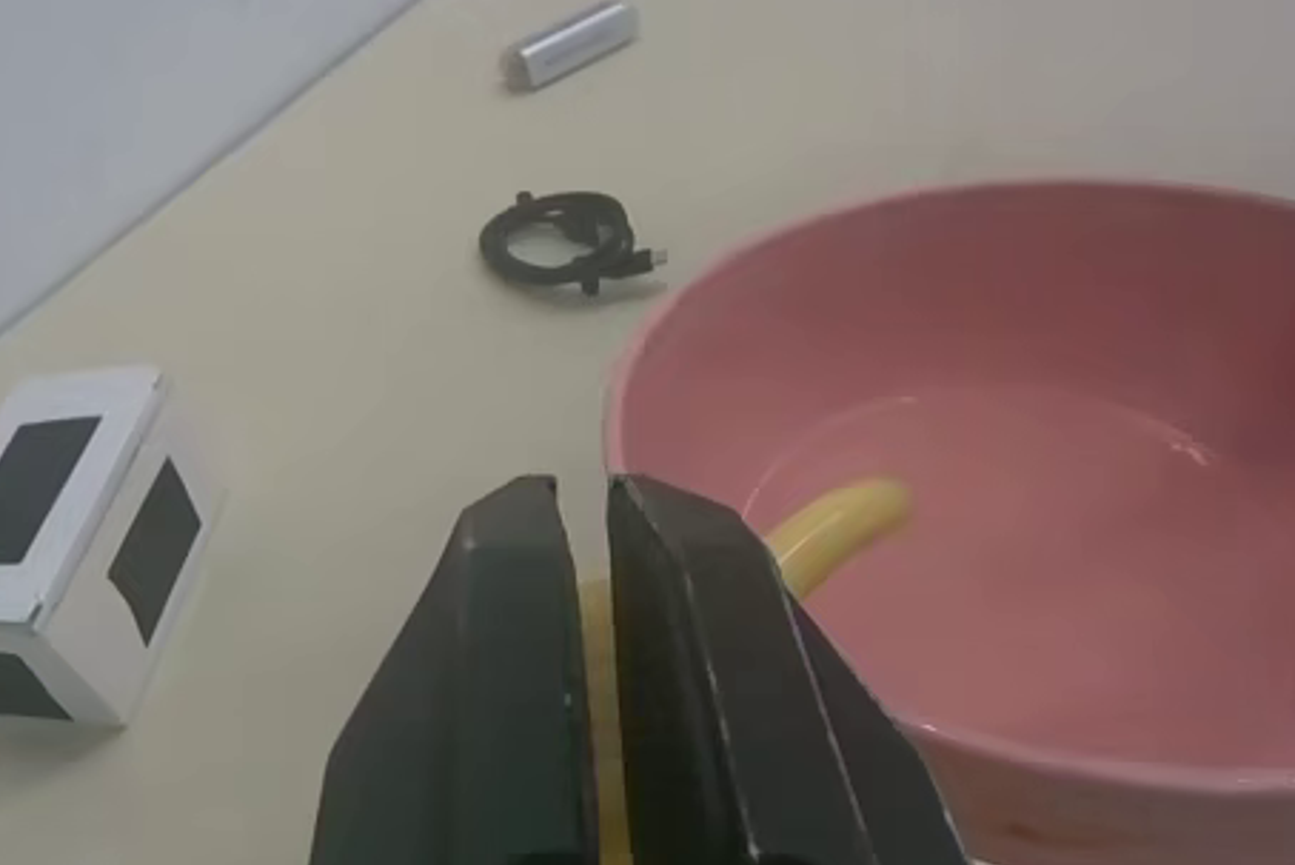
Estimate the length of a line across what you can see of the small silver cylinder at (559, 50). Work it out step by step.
Actual size ≈ 8.8 cm
Edge pixels: (502, 79), (637, 11)
Size in the image = √((637 − 502)² + (79 − 11)²) = 151 px
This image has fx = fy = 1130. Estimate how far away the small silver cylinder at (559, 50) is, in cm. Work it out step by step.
Distance from the camera = focal length × actual size / size in the image = 1130 × 8.8 / 151 = 65.9 cm
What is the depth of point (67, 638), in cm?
36.3
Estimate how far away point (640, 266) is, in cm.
46.9
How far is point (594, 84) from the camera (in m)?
0.64
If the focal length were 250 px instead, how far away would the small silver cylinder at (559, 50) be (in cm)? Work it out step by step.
Distance from the camera = focal length × actual size / size in the image = 250 × 8.8 / 151 = 14.6 cm
